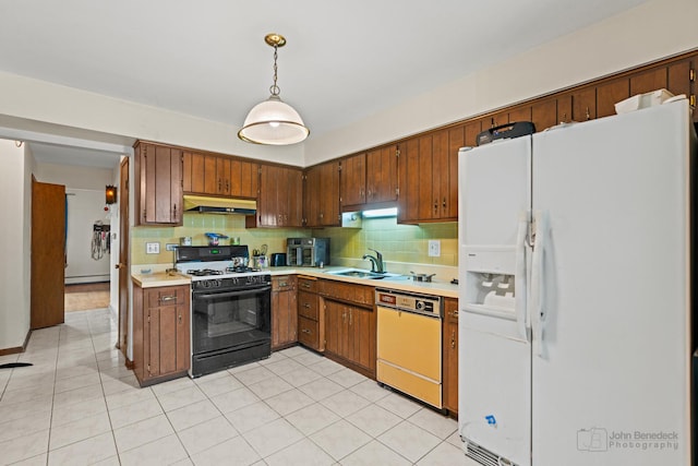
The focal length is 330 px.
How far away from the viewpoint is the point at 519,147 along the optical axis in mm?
1825

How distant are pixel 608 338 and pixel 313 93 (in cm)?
281

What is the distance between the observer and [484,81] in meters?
2.61

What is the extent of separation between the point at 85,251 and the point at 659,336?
11.3m

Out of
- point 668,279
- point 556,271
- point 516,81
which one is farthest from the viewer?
point 516,81

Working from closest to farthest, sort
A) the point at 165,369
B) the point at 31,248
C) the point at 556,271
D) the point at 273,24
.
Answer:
the point at 556,271 → the point at 273,24 → the point at 165,369 → the point at 31,248

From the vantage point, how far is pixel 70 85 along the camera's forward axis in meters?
2.87

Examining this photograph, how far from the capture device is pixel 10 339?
387 cm

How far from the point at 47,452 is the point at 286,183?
3263 mm

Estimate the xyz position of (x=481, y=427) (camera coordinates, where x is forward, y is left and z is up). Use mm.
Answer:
(1968, -787, -1153)

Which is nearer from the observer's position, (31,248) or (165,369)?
(165,369)

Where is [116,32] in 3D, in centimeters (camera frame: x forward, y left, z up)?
(214, 151, 130)

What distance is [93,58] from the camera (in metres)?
2.45

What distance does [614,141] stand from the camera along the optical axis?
4.89 ft

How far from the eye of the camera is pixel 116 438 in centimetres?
223

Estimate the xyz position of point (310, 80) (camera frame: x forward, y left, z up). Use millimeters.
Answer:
(2814, 329, 1297)

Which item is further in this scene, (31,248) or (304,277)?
(31,248)

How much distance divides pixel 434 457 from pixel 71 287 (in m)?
9.97

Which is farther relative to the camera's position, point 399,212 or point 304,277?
point 304,277

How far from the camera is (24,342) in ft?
13.3

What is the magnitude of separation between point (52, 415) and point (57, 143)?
7.92 feet

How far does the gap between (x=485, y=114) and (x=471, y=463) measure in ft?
7.92

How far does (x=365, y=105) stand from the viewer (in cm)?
339
